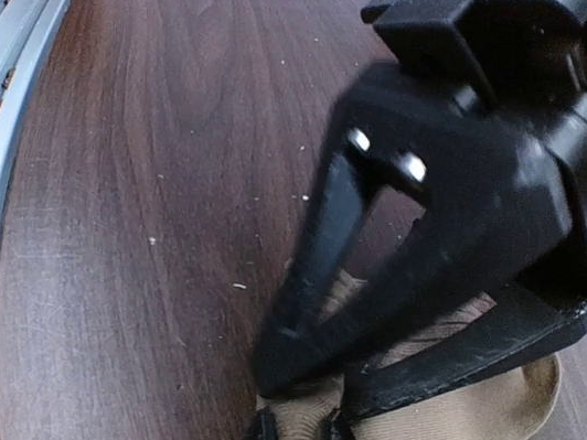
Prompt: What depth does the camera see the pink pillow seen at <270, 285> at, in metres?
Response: I don't see the pink pillow anywhere in the frame.

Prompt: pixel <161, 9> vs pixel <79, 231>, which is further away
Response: Pixel <161, 9>.

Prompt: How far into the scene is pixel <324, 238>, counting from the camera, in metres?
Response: About 0.093 metres.

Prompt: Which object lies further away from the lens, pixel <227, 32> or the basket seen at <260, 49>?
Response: I don't see any basket in this image.

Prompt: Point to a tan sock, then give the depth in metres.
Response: <465, 427>, 0.120 metres

